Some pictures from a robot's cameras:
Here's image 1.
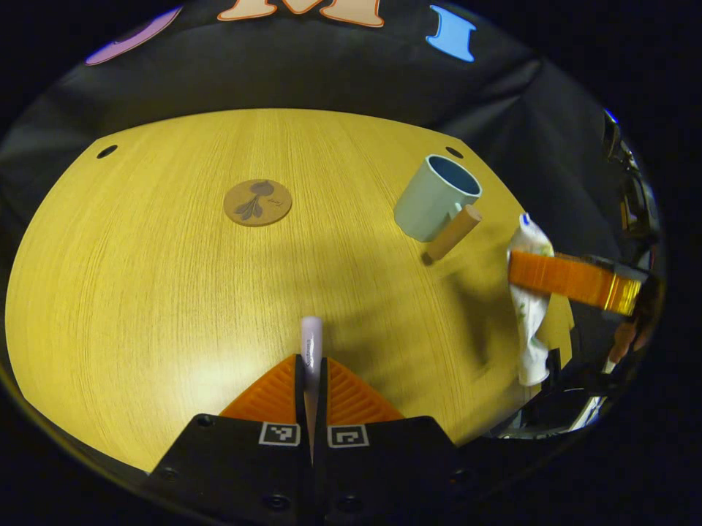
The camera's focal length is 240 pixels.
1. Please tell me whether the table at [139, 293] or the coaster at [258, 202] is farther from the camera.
the coaster
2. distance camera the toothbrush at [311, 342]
13.5 centimetres
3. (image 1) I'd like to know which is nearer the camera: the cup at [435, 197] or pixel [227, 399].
pixel [227, 399]
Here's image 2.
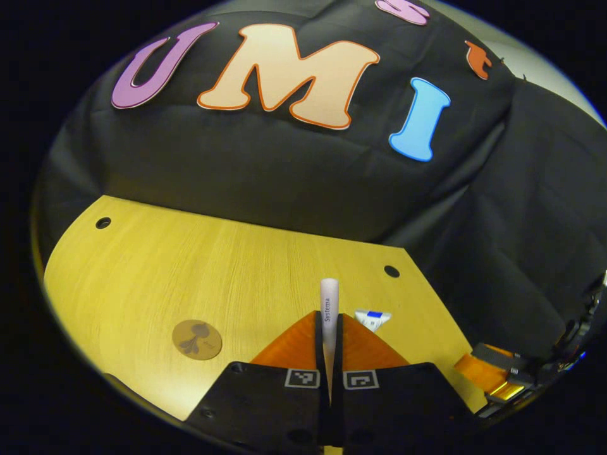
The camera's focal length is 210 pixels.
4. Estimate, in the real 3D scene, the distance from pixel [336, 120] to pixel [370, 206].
32.1 centimetres
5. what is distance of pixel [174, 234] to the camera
45.1 centimetres
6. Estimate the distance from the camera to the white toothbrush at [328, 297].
13.4 centimetres
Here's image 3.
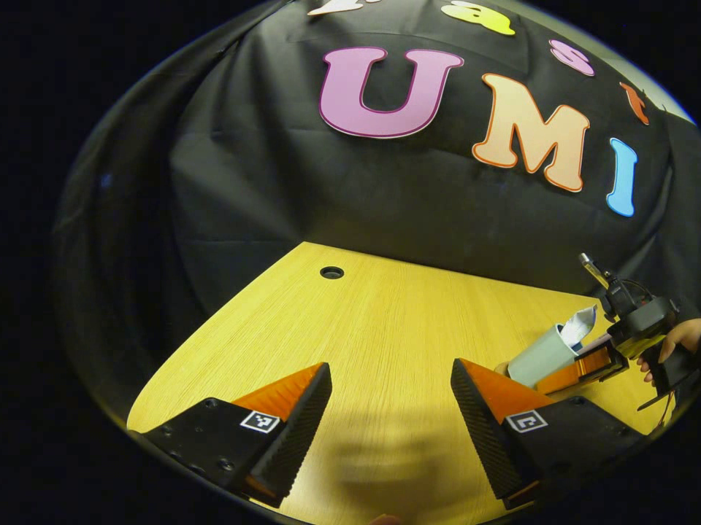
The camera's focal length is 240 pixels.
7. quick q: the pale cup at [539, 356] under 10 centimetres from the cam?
no
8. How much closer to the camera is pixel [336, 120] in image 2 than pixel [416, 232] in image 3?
14.8 centimetres
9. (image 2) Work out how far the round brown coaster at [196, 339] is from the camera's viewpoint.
25.2 centimetres
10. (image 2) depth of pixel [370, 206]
60.5 centimetres
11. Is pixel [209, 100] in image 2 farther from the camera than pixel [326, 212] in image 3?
no
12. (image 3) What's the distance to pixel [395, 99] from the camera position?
37.7 centimetres
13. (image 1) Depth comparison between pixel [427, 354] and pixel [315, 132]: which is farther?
pixel [315, 132]
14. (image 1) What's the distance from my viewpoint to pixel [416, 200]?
24.6 centimetres
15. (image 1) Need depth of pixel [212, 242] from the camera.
20.0 centimetres
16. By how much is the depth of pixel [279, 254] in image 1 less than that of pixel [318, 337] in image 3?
14.2 centimetres
